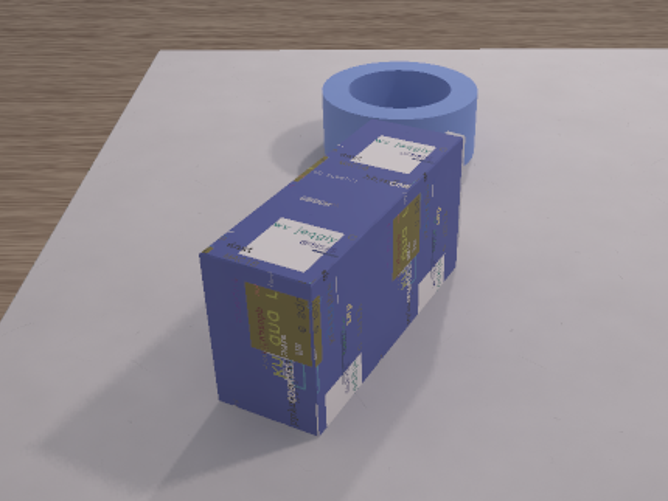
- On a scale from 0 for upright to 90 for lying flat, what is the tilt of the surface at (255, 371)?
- About 0°
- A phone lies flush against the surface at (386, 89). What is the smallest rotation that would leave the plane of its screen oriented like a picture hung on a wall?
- About 0°
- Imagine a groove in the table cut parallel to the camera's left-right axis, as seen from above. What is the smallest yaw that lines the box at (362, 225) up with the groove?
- About 61°
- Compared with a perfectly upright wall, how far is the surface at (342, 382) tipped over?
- About 0°
